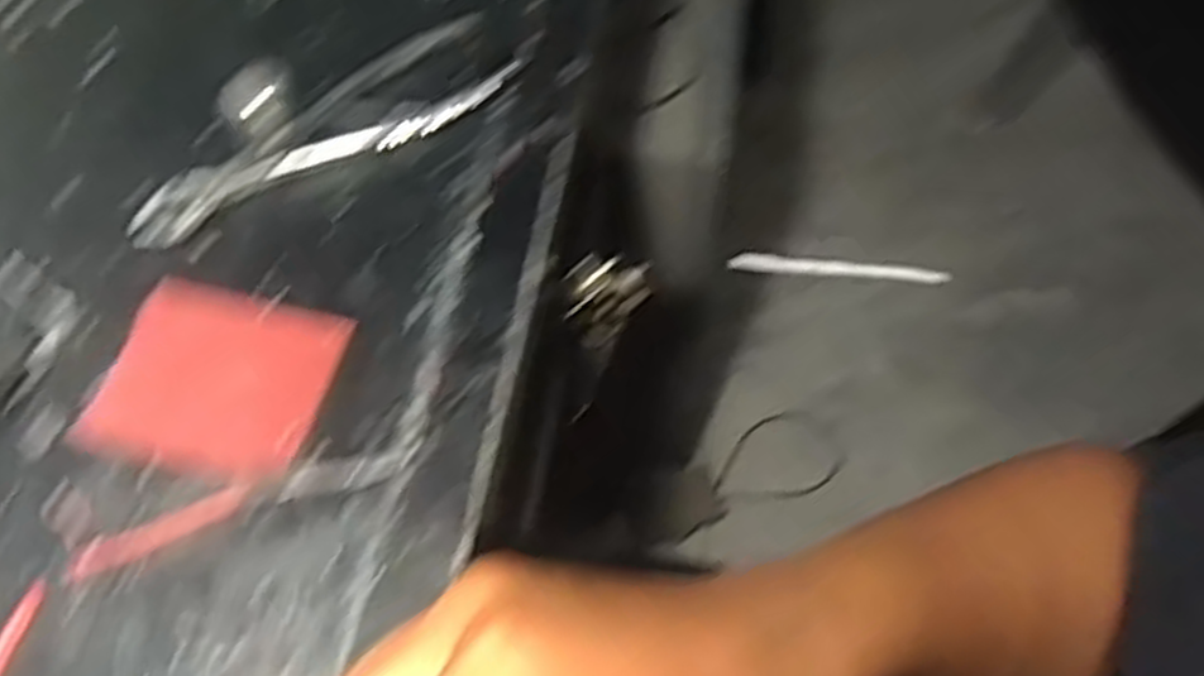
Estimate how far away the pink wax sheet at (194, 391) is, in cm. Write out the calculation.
Opposite edges: (68, 438), (356, 323)
True span across the line of sight ≈ 13.8 cm
Apparent span = √((356 - 68)² + (438 - 323)²) = 310 px
Focal length ≈ 1010 px
Distance = focal length · true span / apparent span = 1010 · 13.8 / 310 = 45.0 cm
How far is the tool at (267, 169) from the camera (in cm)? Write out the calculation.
Opposite edges: (125, 234), (532, 57)
True span across the line of sight ≈ 22.7 cm
Apparent span = √((532 - 125)² + (234 - 57)²) = 444 px
Distance = focal length · true span / apparent span = 1010 · 22.7 / 444 = 51.6 cm
